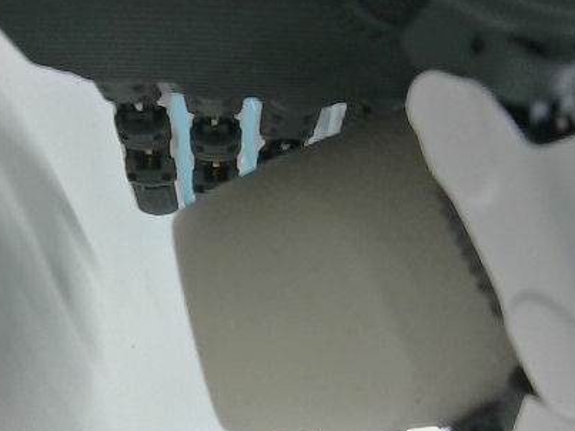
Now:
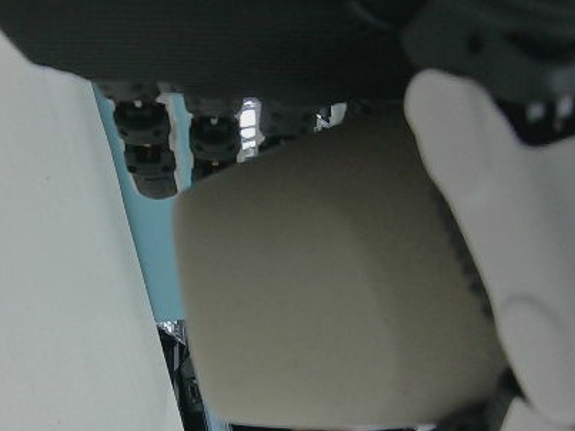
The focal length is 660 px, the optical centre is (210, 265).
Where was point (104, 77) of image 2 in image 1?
on the gripper
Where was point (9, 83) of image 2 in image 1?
out of view
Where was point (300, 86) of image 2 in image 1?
on the gripper
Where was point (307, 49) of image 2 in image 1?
on the gripper
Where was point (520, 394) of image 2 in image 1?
on the gripper
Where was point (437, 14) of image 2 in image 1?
on the gripper
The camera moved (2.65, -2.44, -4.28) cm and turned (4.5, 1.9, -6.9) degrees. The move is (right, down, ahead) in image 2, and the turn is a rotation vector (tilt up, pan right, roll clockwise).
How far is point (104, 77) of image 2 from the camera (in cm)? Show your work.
In image 1: it moves with the camera, so can't triangulate
Estimated depth ~ 9.4 cm
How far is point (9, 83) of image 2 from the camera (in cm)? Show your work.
In image 1: out of view, so can't triangulate
Estimated depth ~ 36.1 cm
